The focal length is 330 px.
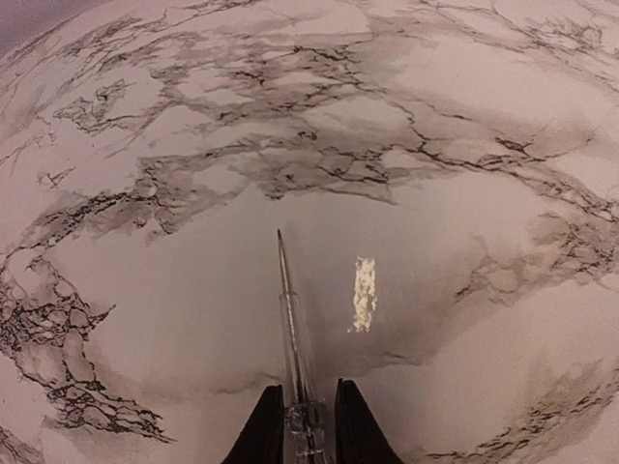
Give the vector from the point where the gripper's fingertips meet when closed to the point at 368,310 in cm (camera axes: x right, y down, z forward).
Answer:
(2.0, -2.5, 1.2)

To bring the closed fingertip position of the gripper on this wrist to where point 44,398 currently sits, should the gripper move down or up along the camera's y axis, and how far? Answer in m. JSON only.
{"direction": "down", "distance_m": 0.027}

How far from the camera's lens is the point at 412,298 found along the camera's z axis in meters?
0.10

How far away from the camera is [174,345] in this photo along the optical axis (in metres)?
0.11

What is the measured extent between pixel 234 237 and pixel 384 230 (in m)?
0.06

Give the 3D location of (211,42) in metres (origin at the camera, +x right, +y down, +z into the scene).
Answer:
(-0.055, -0.113, 0.174)

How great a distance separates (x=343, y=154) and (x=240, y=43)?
3.98 inches

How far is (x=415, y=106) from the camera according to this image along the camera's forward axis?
13.3 centimetres

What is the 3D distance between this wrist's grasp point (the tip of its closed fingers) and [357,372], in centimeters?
1.7

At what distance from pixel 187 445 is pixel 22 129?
252 mm

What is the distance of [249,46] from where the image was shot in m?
0.17

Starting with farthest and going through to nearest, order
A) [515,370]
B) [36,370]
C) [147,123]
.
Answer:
[147,123] > [36,370] > [515,370]

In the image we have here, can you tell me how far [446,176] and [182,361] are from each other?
0.393ft

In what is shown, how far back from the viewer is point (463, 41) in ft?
0.48

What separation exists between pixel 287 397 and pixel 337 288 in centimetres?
4.0

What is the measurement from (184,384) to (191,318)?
0.080 ft

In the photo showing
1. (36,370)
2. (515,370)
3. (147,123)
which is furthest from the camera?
(147,123)

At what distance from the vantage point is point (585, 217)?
0.338 feet

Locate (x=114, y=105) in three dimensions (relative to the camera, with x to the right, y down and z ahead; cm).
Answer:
(-11.2, -7.4, 16.8)

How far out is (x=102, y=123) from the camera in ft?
0.54

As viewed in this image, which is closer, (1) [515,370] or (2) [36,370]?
(1) [515,370]

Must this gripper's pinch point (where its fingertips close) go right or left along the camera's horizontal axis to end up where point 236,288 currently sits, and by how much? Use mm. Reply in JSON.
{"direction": "left", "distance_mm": 26}

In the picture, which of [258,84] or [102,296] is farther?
[258,84]

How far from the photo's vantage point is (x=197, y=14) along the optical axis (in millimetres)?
193

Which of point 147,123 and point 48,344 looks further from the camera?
point 147,123

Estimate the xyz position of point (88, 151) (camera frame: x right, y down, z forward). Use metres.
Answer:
(-0.120, -0.044, 0.157)

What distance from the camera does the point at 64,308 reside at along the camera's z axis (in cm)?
12.4
